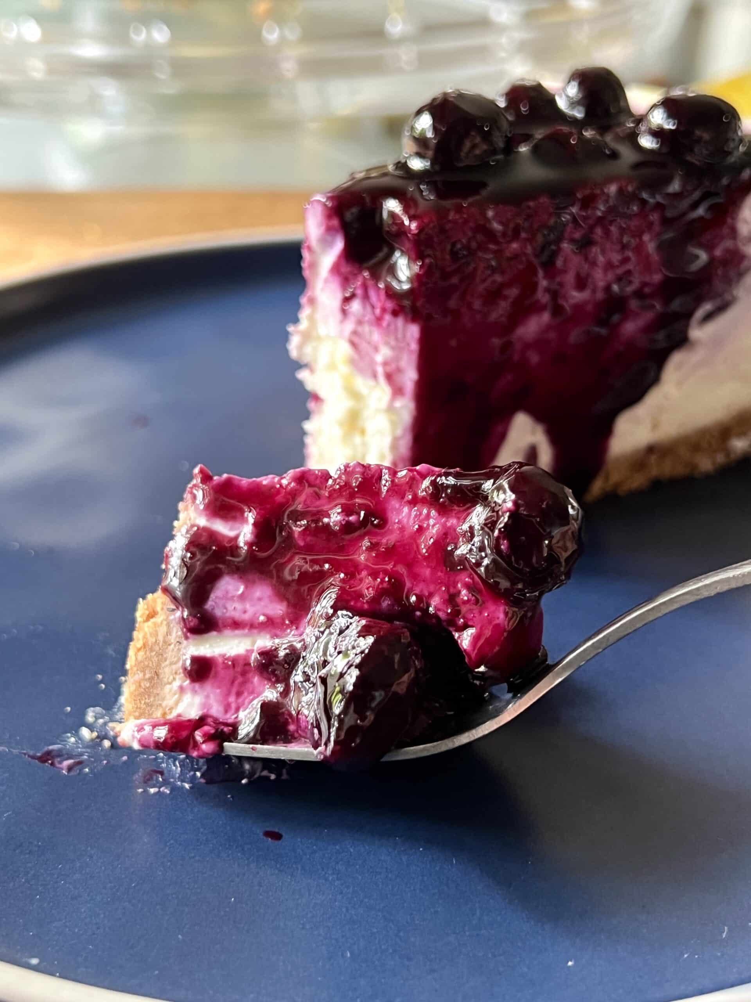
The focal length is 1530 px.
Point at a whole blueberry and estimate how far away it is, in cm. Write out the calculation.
Pixel: (356, 685)
Endpoints: (354, 768), (356, 617)
Span in the image = √((356 − 354)² + (768 − 617)²) = 151 px
Real span ≈ 1.3 cm
Depth = focal length × real span / span in the image = 1530 × 1.3 / 151 = 13.2 cm
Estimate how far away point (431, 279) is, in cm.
16.6
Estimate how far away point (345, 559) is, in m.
0.143
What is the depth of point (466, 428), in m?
0.178
